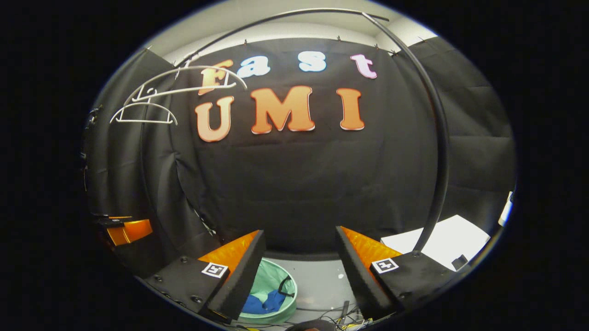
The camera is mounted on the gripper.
<question>What is the depth value of point 239,125?</question>
<answer>The camera is 818 mm from point 239,125.</answer>
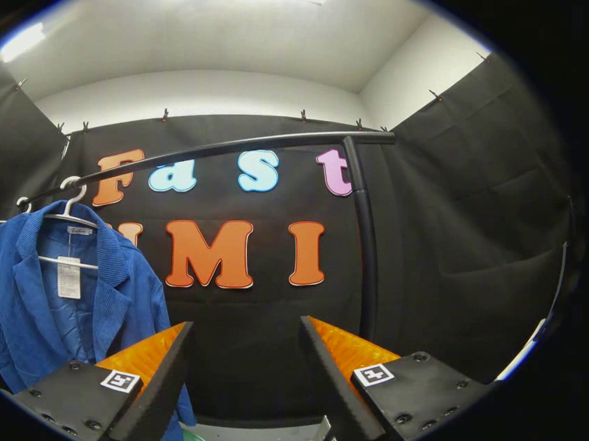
<question>What is the depth value of point 127,147?</question>
<answer>The camera is 857 mm from point 127,147.</answer>
